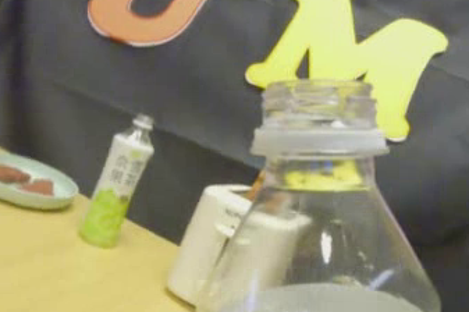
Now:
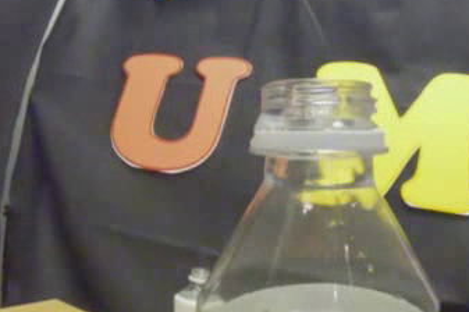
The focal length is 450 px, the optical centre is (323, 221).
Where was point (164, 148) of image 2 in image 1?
[136, 23]
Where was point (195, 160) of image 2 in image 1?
[160, 38]
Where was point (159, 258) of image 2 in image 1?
[100, 116]
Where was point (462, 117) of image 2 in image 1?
[412, 59]
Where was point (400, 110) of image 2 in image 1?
[358, 39]
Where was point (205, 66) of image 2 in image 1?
out of view
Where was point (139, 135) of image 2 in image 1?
[116, 8]
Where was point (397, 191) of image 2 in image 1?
hidden
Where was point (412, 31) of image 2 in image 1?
out of view
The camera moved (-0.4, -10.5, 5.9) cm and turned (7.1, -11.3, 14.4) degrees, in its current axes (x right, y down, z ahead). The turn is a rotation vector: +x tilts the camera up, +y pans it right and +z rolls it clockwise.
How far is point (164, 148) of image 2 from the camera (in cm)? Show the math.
Match in image 1: (136, 23)
Lens distortion: too large to triangulate
Estimated depth ~ 89.4 cm
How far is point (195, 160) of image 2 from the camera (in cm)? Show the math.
Match in image 1: (160, 38)
Lens distortion: too large to triangulate
Estimated depth ~ 87.5 cm
